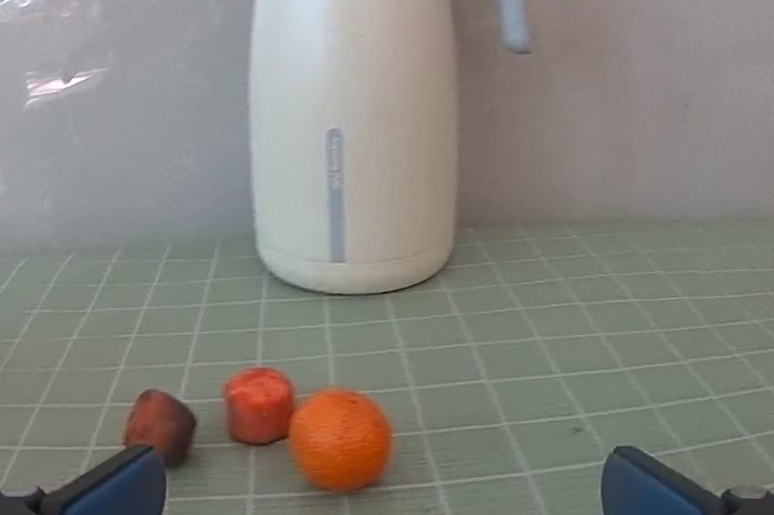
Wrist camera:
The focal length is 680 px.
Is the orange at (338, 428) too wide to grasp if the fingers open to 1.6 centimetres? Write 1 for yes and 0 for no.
1
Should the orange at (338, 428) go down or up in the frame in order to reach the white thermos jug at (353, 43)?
up
